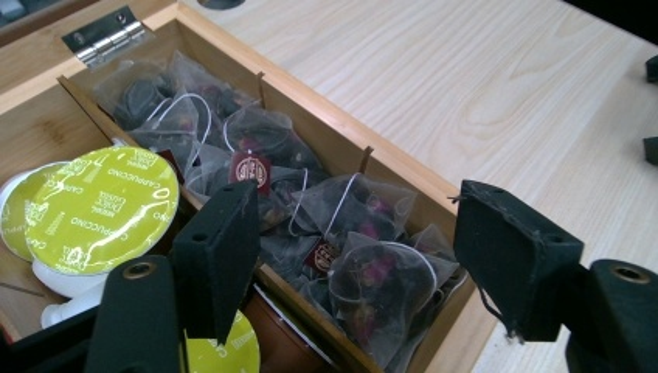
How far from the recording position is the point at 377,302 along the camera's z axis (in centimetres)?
13.5

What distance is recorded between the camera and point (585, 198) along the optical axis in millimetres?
238

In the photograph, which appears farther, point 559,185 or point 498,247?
point 559,185

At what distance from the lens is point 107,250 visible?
116 millimetres

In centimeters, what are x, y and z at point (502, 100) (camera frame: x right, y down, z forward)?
(14.4, -7.2, 27.9)

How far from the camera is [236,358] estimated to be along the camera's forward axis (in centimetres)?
11.2

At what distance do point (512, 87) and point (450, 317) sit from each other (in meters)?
0.237

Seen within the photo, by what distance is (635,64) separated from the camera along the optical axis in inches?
12.29

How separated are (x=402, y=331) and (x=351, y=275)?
29mm

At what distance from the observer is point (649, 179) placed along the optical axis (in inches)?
9.82

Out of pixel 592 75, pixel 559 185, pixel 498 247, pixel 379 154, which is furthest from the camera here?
pixel 592 75

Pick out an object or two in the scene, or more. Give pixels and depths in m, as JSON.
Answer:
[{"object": "tea bags", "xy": [373, 272], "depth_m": 0.140}]

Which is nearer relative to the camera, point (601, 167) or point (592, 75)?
point (601, 167)

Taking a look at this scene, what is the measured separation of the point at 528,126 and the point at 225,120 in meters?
0.232

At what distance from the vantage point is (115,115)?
6.94 inches

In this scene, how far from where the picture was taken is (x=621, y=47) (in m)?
0.323

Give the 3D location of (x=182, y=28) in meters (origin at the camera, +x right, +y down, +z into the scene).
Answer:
(-0.086, -0.093, 0.197)

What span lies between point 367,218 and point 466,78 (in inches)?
7.67
